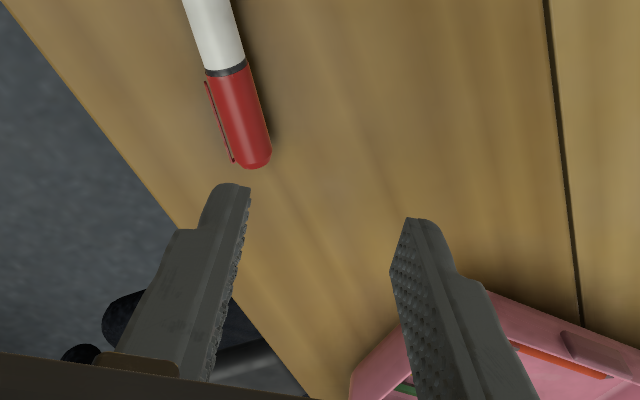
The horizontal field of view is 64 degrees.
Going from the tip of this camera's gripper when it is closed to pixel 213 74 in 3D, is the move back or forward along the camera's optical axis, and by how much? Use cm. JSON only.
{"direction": "forward", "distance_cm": 5.1}

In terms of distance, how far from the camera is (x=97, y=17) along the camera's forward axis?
0.20 m

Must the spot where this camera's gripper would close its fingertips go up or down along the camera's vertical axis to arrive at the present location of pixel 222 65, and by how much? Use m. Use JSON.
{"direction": "up", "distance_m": 0.061}

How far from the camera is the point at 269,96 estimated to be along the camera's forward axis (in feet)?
0.75

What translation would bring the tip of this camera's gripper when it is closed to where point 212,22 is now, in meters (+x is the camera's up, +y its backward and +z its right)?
(0.074, -0.038, -0.040)

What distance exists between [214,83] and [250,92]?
15 mm

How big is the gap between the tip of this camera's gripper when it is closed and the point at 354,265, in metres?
0.15

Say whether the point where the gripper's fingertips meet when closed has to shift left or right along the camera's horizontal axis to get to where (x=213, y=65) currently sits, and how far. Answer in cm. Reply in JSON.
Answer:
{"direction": "left", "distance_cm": 4.2}

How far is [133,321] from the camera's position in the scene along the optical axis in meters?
0.09

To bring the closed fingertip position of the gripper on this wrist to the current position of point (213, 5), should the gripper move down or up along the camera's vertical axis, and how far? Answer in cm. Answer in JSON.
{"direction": "up", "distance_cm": 8.0}

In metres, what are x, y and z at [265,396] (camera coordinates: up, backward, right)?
(-0.024, -0.063, -0.007)

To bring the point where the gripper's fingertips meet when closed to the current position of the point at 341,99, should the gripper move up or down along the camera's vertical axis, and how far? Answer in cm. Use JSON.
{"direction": "up", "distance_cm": 5.4}

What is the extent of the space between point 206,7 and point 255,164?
70 millimetres

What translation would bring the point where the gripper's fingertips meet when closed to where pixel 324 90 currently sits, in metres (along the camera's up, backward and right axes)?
(0.058, -0.076, 0.001)

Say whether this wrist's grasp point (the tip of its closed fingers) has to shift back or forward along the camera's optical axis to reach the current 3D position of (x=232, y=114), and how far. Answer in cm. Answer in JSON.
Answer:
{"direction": "forward", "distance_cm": 6.1}

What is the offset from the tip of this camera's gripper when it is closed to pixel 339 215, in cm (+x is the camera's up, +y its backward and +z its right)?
(0.1, -12.2, 1.0)

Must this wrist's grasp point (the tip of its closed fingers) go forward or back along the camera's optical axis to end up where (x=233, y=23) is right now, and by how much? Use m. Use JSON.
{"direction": "forward", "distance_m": 0.044}

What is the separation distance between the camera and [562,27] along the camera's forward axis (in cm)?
21.6

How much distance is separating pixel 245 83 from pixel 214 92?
1.3cm

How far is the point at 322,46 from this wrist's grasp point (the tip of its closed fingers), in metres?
0.10
